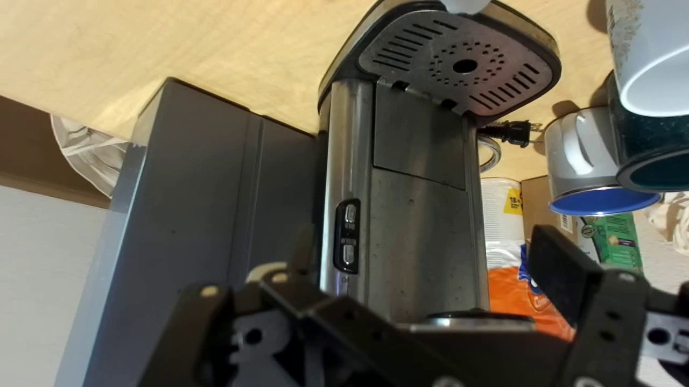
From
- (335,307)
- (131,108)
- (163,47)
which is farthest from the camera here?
(131,108)

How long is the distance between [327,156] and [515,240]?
1.160ft

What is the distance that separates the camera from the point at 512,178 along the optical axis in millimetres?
578

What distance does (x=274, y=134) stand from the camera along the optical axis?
443 millimetres

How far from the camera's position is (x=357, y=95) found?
0.329 meters

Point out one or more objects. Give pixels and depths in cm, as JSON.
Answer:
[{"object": "dark gray bin", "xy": [205, 205], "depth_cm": 36.7}]

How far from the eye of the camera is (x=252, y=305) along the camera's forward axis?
112 mm

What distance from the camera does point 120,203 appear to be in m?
0.373

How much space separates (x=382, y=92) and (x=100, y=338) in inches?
11.38

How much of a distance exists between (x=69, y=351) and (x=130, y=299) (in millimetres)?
105

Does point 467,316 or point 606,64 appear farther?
point 606,64

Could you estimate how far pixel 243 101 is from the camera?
1.366 ft

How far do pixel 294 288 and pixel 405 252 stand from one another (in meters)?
0.203

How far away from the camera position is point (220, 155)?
39.1 cm

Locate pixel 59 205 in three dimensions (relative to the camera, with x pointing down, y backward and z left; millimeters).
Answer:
(31, -1126, 818)

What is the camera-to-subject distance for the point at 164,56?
35.0cm

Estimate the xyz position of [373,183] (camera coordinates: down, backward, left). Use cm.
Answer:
(-0.9, -30.8, -2.1)

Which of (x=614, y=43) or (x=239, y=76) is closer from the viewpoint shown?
(x=614, y=43)
